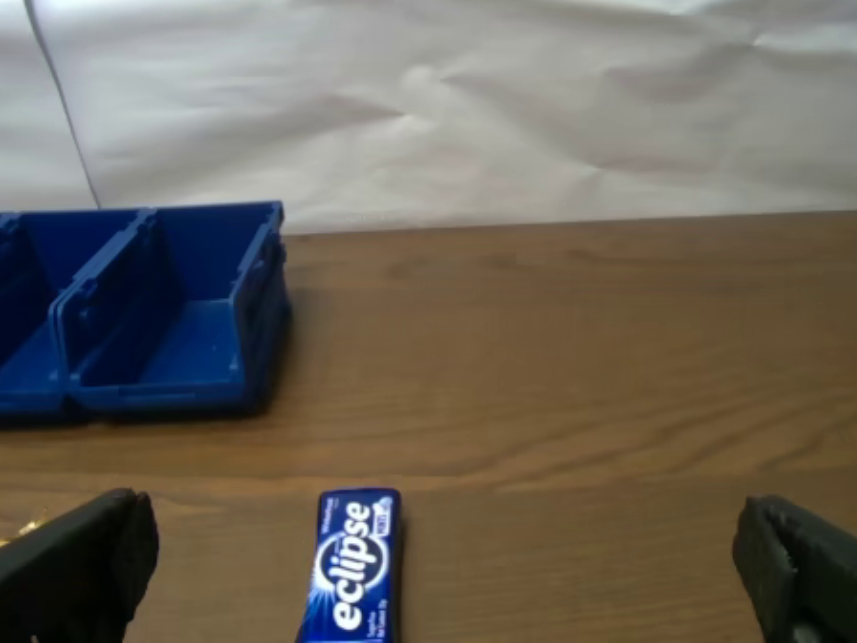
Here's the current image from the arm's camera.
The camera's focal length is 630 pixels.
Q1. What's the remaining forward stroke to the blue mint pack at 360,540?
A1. 11.6 centimetres or so.

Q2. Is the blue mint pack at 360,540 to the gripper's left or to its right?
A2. I'd say left.

